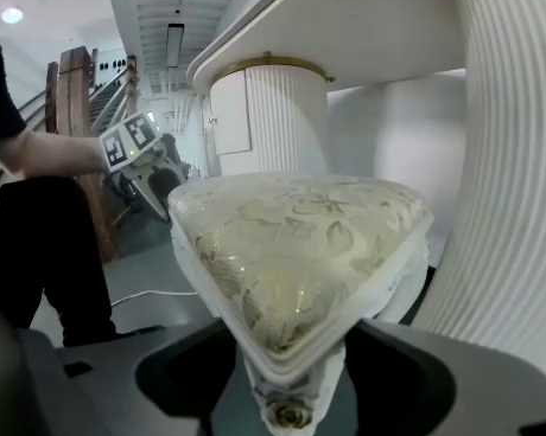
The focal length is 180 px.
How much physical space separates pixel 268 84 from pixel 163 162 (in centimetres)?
36.5

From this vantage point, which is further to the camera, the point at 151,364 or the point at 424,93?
the point at 424,93

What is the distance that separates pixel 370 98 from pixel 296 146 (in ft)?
1.41

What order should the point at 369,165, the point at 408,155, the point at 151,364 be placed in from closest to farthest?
1. the point at 151,364
2. the point at 408,155
3. the point at 369,165

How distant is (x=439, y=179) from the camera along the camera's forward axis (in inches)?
19.16

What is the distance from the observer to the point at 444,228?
508mm

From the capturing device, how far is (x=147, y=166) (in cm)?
29.2

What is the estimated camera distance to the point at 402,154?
0.58m

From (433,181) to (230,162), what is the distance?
722 millimetres

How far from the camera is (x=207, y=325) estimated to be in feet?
0.23

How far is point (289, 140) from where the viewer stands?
0.52 metres

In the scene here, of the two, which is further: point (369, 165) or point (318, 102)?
point (369, 165)

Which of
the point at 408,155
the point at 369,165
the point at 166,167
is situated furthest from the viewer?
the point at 369,165

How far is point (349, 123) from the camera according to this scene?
2.391 feet

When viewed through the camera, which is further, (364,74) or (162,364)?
(364,74)

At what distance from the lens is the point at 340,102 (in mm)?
730

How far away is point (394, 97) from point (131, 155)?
80.7 cm

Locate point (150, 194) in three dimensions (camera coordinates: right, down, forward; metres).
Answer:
(-0.217, -0.043, 0.287)

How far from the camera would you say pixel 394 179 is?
625 millimetres

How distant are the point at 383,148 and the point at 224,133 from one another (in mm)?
604

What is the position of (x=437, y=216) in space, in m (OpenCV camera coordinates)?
(0.611, -0.016, 0.518)

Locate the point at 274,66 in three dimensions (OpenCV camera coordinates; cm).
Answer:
(-0.2, -43.3, 43.3)

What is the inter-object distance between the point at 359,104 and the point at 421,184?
42.2 cm
